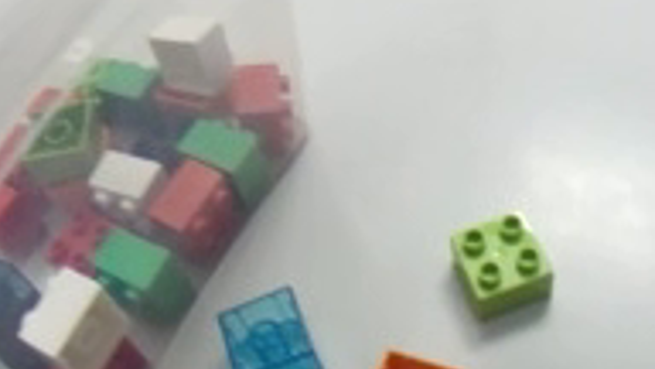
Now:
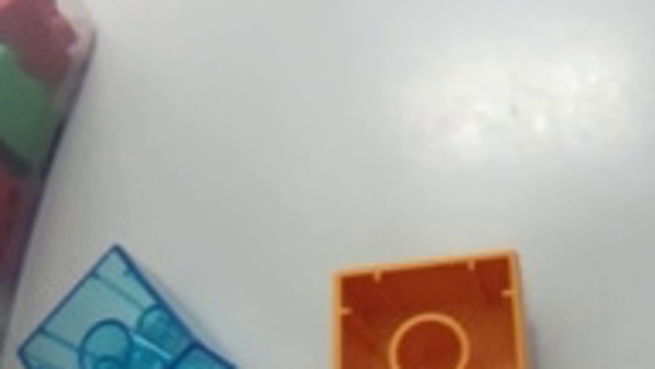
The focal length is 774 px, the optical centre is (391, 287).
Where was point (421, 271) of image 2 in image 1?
[424, 364]
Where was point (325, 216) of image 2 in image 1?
[395, 311]
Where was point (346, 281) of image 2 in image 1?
[391, 353]
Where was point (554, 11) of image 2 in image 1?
[560, 249]
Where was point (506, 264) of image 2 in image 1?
out of view
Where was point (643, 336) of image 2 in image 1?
out of view
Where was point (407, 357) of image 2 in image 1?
out of view
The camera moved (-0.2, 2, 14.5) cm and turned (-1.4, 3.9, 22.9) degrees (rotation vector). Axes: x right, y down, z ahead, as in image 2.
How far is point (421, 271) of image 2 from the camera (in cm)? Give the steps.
Same point in image 1: (424, 364)
Lens distortion: small
Without the rotation = (424, 364) rotated by (1.4, -3.9, -22.9) degrees = (396, 337)
Disparity in y = 337 − 271 = 66 px
Pixels from centre = 337 − 287 = 50 px
Depth = (focal length × move down − pixels from centre × move ahead) ÷ disparity = (774 × 2 − 50 × 14.5) ÷ 66 = (1548 − 725) ÷ 66 = 823 ÷ 66 = 12.5 cm
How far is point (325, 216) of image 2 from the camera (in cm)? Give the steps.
Same point in image 1: (395, 311)
Lens distortion: small
Without the rotation = (395, 311) rotated by (1.4, -3.9, -22.9) degrees = (349, 300)
Disparity in y = 300 − 216 = 84 px
Pixels from centre = 300 − 287 = 13 px
Depth = (focal length × move down − pixels from centre × move ahead) ÷ disparity = (774 × 2 − 13 × 14.5) ÷ 84 = (1548 − 188.5) ÷ 84 = 1359.5 ÷ 84 = 16.2 cm
